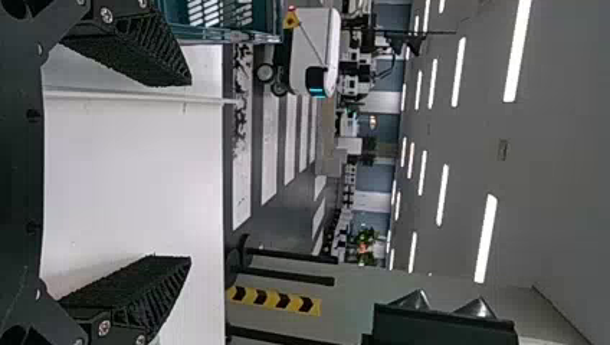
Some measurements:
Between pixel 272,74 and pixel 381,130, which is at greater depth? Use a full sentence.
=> Of pixel 272,74 and pixel 381,130, the one with the larger depth is pixel 381,130.
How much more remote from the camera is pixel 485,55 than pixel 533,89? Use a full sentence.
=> How much farther pixel 485,55 is than pixel 533,89 from the camera: 1.42 m.
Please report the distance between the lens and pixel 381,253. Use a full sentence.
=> Pixel 381,253 is at a depth of 12.45 m.
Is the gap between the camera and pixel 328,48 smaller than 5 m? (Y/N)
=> Y
